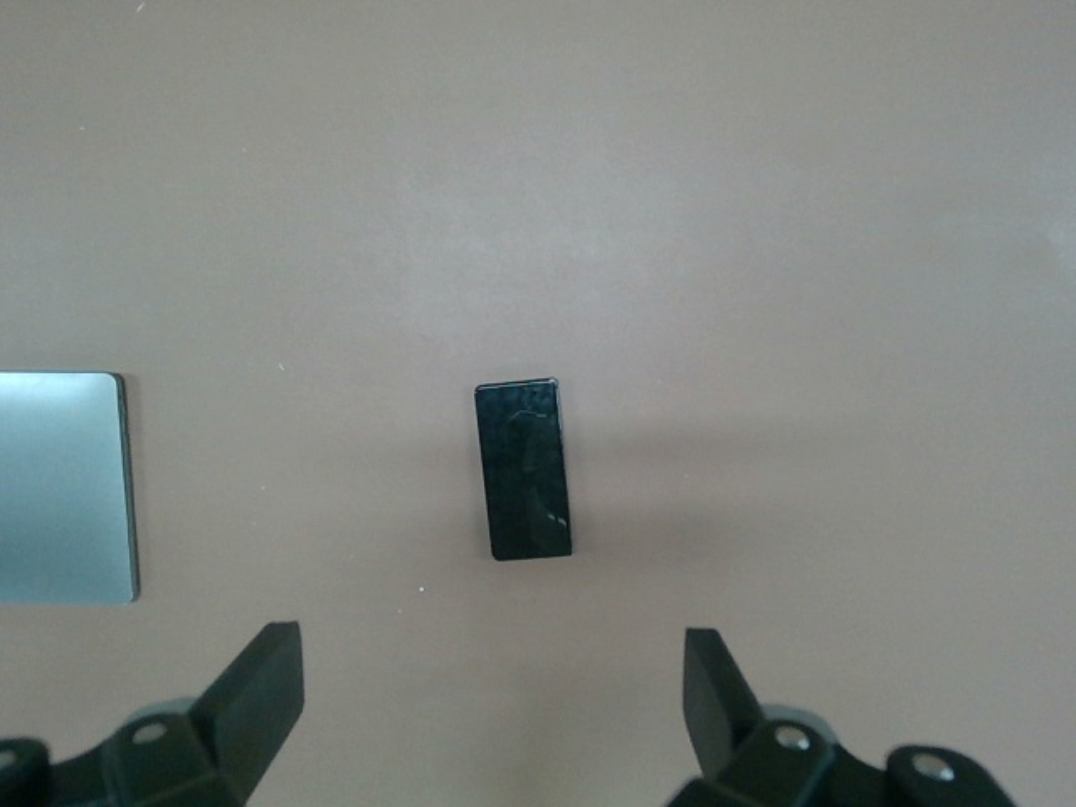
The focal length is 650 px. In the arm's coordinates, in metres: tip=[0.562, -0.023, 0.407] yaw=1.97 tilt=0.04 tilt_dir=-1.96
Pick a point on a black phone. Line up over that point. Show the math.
Black phone: pixel (522, 441)
Where the gripper would land: (539, 435)
Error right in the picture ≈ -0.015 m
Error up in the picture ≈ -0.005 m
Picture right, in the arm's axes = (cos(yaw), sin(yaw)) = (cos(1.97), sin(1.97)) = (-0.389, 0.921)
Picture up, in the arm's axes = (-sin(yaw), cos(yaw)) = (-0.921, -0.389)
Move = error right × picture right + error up × picture up = -0.015 × (-0.389, 0.921) + (-0.005) × (-0.921, -0.389) = (0.010, -0.012) m
Goal = tip + move = (0.562, -0.023) + (0.010, -0.012) = (0.572, -0.035) m
Length of the move = √(0.010² + (-0.012)²) = 0.016 m
Lined up already (within 0.02 m)? 0.016 < 0.02, so yes
